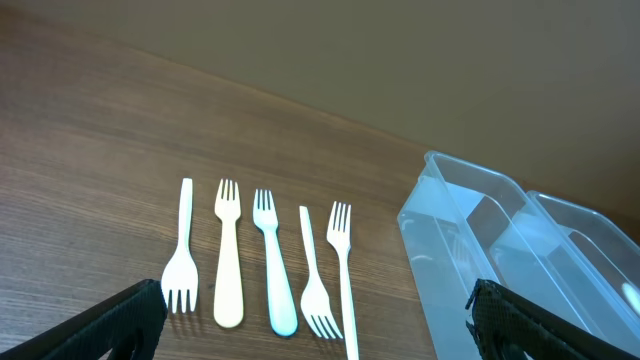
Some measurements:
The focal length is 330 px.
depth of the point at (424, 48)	0.540m
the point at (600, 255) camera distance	0.411m
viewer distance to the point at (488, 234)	0.426m
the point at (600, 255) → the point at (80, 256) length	0.567m
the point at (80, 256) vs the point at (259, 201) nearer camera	the point at (80, 256)
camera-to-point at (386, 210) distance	0.433m
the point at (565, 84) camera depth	0.574m
